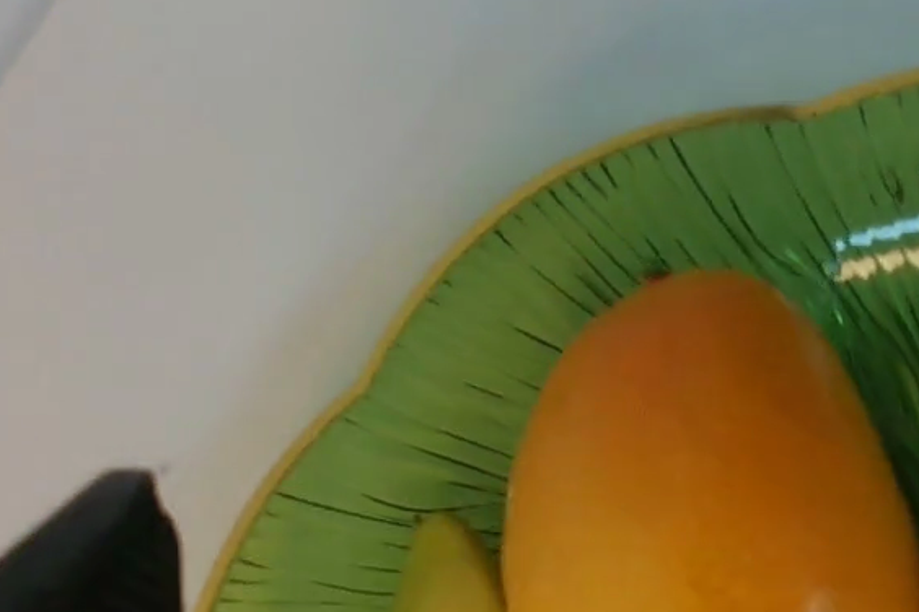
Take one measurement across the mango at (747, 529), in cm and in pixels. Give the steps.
Physical size ≈ 6.1 cm
Edges: (503, 545), (910, 519)
Size in pixels = √((910 - 503)² + (545 - 519)²) = 408 px
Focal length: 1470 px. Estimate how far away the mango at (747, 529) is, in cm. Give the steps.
Depth = focal length · physical size / size in pixels = 1470 · 6.1 / 408 = 22.0 cm
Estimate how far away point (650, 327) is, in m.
0.228
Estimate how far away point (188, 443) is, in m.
0.295
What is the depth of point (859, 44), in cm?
28.7
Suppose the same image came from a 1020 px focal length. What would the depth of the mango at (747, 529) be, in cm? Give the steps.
Depth = focal length · physical size / size in pixels = 1020 · 6.1 / 408 = 15.2 cm
